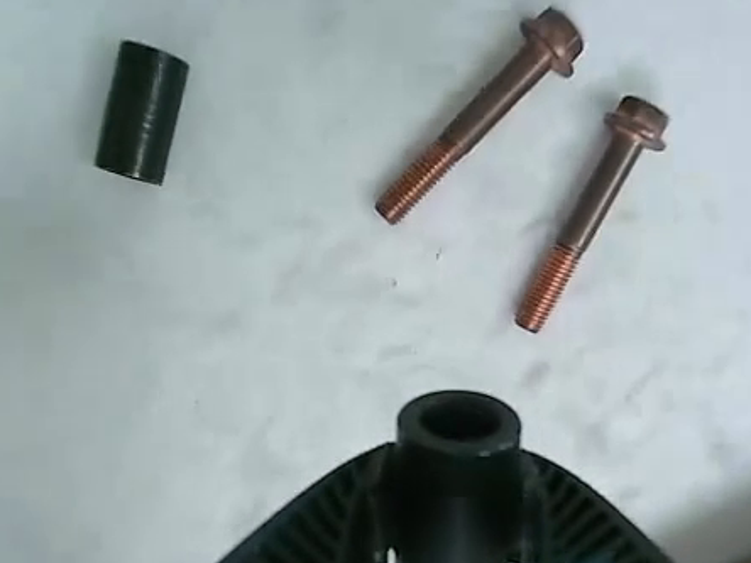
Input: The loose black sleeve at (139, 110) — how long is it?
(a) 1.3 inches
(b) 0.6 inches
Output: (a)
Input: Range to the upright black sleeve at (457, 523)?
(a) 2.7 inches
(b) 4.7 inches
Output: (b)
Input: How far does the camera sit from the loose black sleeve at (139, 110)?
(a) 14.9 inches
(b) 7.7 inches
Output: (b)
